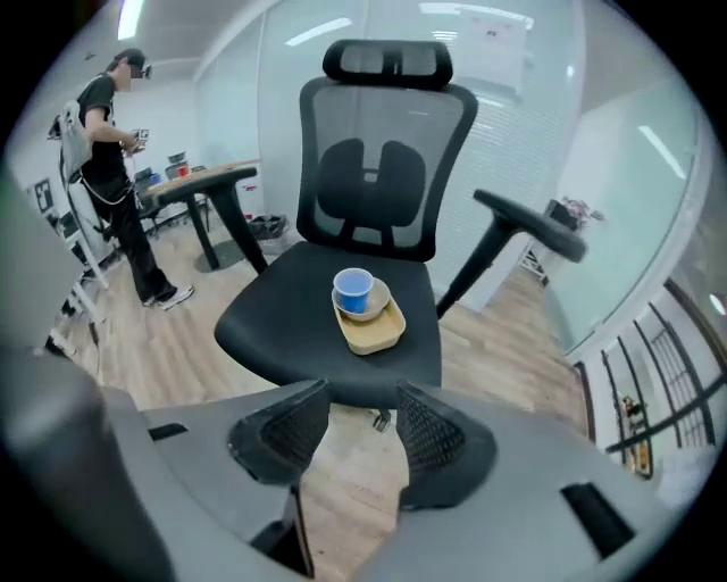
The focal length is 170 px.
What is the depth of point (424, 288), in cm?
42.6
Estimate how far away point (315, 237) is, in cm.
57.7
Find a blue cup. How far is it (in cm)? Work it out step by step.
Position in the image: (352, 283)
Edge pixels: (344, 310), (357, 268)
Size in the image = sqrt((357 - 344)^2 + (310 - 268)^2) = 44 px
Real size: about 8.6 cm
Distance = focal length * real size / size in the image = 170 * 8.6 / 44 = 33.2 cm
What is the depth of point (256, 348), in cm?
28.2
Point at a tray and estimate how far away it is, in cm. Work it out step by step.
Position in the image: (372, 337)
Edge pixels: (342, 330), (400, 311)
Size in the image = sqrt((400 - 342)^2 + (330 - 311)^2) = 61 px
Real size: about 11.4 cm
Distance = focal length * real size / size in the image = 170 * 11.4 / 61 = 31.8 cm
